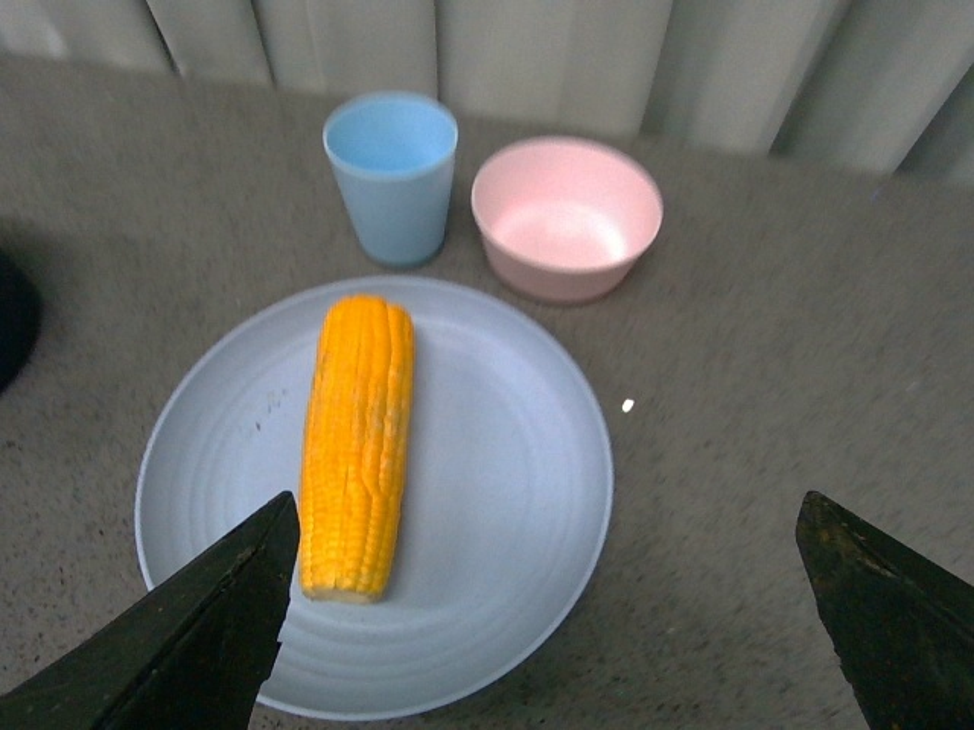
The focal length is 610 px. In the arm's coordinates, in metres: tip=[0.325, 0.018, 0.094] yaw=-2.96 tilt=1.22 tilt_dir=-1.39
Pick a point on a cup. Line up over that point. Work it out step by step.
Cup: pixel (390, 140)
Where the gripper would land: (492, 727)
Offset right in the image ≈ -0.070 m
Offset up in the image ≈ 0.313 m
Image right, in the arm's axes = (cos(yaw), sin(yaw)) = (cos(-2.96), sin(-2.96)) = (-0.984, -0.181)
Image up, in the arm's axes = (-sin(yaw), cos(yaw)) = (0.181, -0.984)
Move = offset right · image right + offset up · image up = -0.070 · (-0.984, -0.181) + 0.313 · (0.181, -0.984) = (0.126, -0.295) m
Goal = tip + move = (0.325, 0.018) + (0.126, -0.295) = (0.451, -0.277) m
Distance to move = √(0.126² + (-0.295)²) = 0.321 m
Lined up already (within 0.02 m)? 0.321 ≥ 0.02, so no
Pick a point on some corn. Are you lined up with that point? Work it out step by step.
Corn: pixel (356, 426)
Where the gripper would land: (492, 727)
Offset right in the image ≈ -0.064 m
Offset up in the image ≈ 0.110 m
Image right, in the arm's axes = (cos(yaw), sin(yaw)) = (cos(-2.96), sin(-2.96)) = (-0.984, -0.181)
Image up, in the arm's axes = (-sin(yaw), cos(yaw)) = (0.181, -0.984)
Move = offset right · image right + offset up · image up = -0.064 · (-0.984, -0.181) + 0.110 · (0.181, -0.984) = (0.083, -0.097) m
Goal = tip + move = (0.325, 0.018) + (0.083, -0.097) = (0.408, -0.079) m
Distance to move = √(0.083² + (-0.097)²) = 0.128 m
Lined up (within 0.02 m)? 0.128 ≥ 0.02, so no
